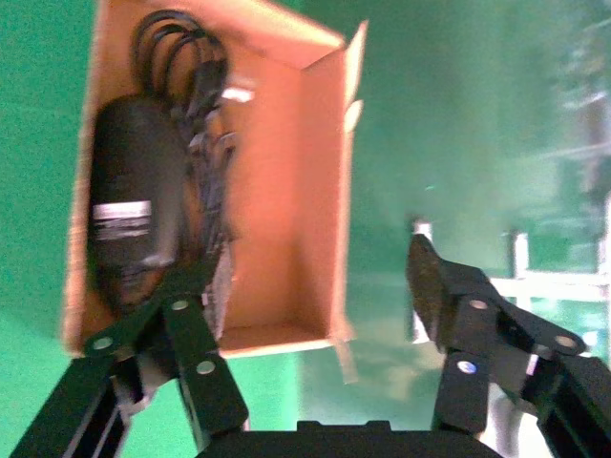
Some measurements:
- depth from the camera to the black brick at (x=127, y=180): 0.25 m
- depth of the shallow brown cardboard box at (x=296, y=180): 0.37 m
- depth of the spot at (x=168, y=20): 0.30 m
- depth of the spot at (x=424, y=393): 0.47 m
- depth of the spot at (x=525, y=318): 0.11 m
